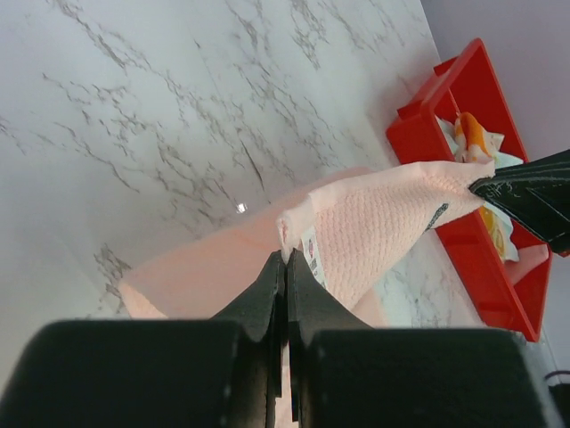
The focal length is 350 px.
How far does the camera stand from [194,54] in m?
0.312

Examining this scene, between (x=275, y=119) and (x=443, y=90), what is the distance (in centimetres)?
24.8

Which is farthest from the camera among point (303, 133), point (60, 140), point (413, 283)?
point (413, 283)

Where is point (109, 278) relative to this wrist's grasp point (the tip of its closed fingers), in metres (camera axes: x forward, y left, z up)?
(0.092, 0.124, -0.025)

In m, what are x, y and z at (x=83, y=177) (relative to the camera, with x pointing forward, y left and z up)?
(0.239, 0.143, 0.026)

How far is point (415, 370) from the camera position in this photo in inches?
1.23

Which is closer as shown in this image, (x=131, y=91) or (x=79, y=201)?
(x=79, y=201)

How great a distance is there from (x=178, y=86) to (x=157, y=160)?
0.231 ft

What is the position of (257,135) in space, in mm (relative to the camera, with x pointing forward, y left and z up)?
(345, 32, 78)

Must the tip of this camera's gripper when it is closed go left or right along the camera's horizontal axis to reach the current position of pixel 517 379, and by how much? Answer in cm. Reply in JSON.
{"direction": "right", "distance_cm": 2.2}

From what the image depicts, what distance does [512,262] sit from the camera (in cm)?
67.0

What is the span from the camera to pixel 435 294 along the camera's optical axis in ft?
1.699

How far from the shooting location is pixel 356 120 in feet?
1.489

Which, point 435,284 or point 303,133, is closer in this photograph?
point 303,133

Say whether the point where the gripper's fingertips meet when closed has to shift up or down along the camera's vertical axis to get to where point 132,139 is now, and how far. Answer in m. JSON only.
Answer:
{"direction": "up", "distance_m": 0.077}

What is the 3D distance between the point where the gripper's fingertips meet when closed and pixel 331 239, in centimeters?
5.7

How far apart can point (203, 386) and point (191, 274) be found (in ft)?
0.730

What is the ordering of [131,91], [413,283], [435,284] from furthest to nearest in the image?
1. [435,284]
2. [413,283]
3. [131,91]

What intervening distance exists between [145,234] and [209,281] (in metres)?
0.065

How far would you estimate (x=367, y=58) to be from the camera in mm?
493

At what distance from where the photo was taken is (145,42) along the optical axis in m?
0.283

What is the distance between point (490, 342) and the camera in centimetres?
3.3

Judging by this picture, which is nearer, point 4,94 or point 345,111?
point 4,94

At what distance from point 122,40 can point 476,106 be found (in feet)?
2.020

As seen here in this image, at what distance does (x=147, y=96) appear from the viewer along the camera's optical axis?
0.910ft

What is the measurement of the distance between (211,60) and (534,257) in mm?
674

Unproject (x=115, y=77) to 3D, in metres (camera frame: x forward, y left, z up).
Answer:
(0.264, 0.133, 0.105)
